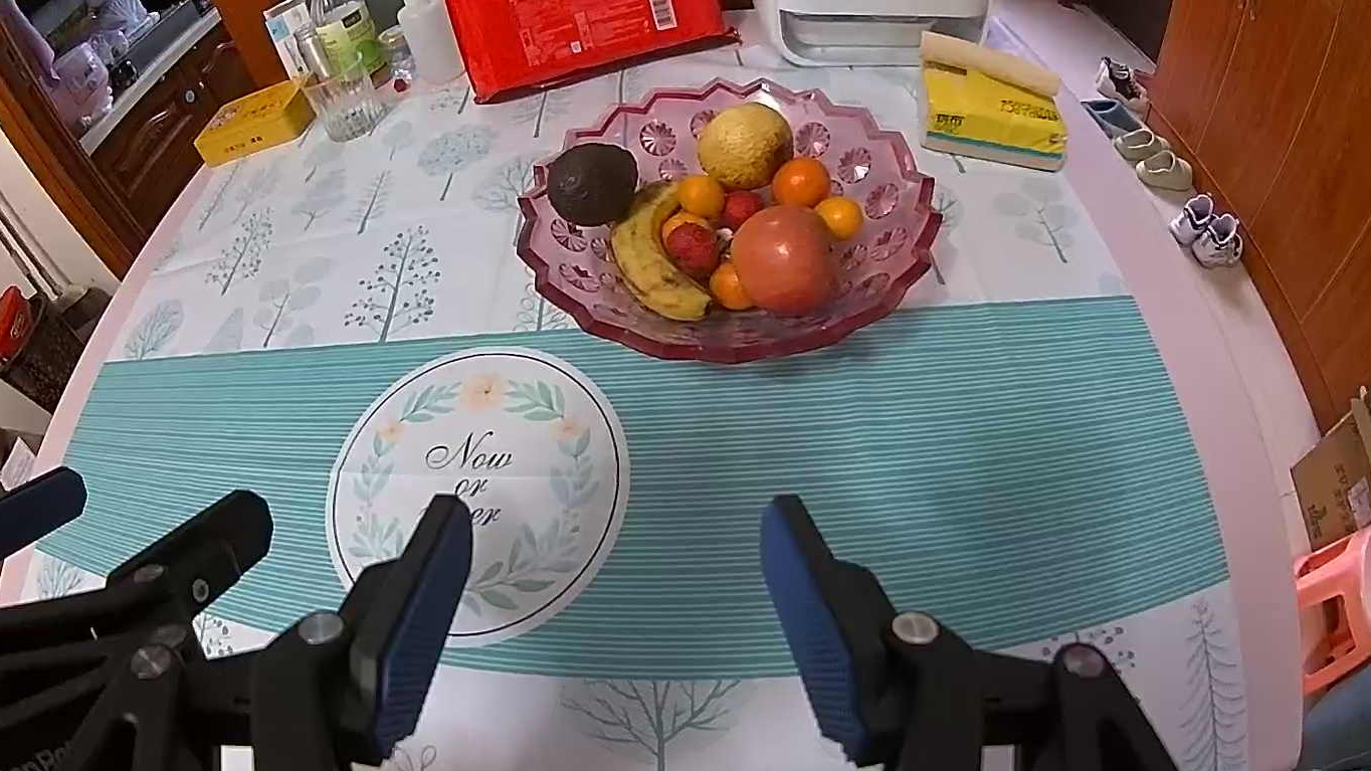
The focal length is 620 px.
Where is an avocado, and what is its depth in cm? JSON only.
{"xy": [593, 178], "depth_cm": 38.7}
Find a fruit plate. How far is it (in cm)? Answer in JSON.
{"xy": [866, 160], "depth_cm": 40.8}
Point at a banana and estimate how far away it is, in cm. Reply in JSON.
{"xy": [649, 273], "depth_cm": 38.4}
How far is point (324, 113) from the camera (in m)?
0.630
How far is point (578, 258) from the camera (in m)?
0.410
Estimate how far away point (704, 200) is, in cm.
42.2
